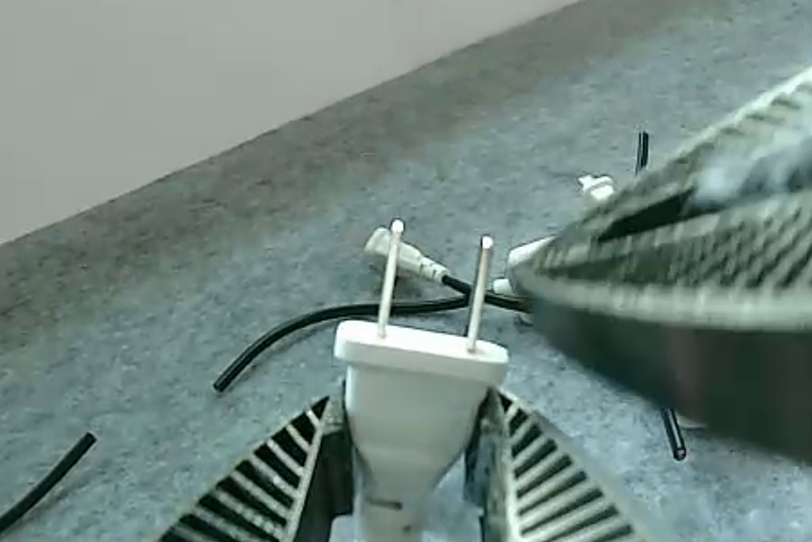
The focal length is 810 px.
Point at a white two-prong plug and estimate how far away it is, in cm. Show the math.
Pixel: (420, 384)
Edges: (347, 411), (481, 401)
Span in the image = sqrt((481 - 347)^2 + (411 - 401)^2) = 134 px
Physical span ≈ 2.1 cm
Distance = focal length * physical span / span in the image = 810 * 2.1 / 134 = 12.7 cm
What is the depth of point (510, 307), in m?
0.33
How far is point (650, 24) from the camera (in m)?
0.60
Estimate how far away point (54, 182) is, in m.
0.45
